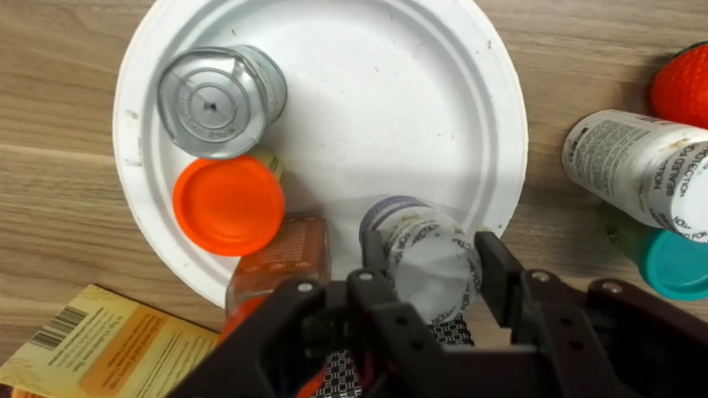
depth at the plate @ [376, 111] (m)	0.23
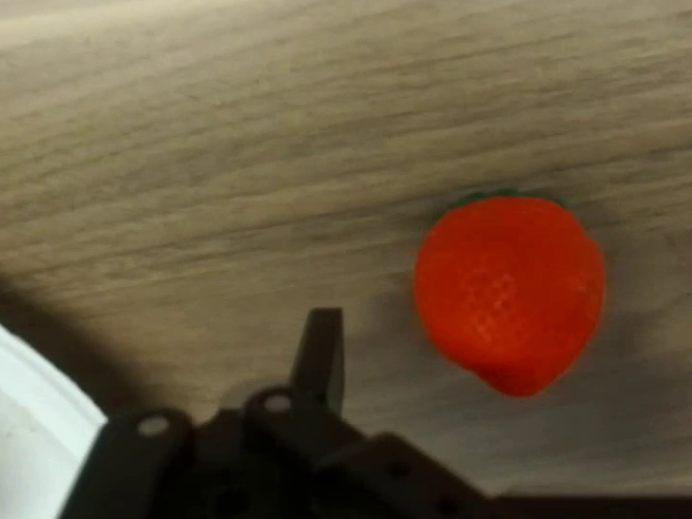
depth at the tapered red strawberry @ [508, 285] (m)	0.15
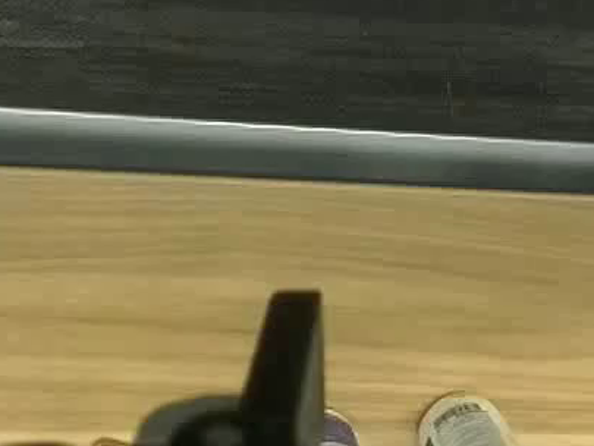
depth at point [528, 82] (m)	1.57
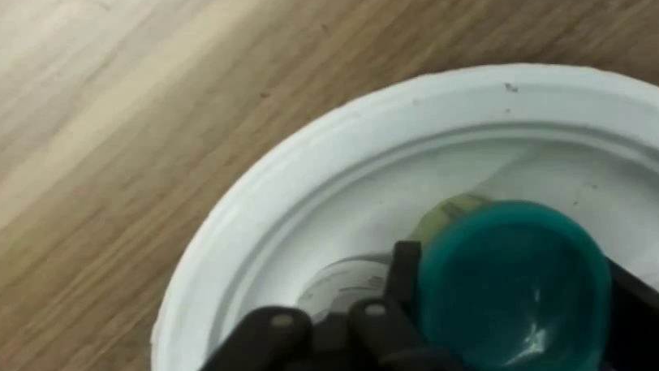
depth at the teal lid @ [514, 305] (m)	0.15
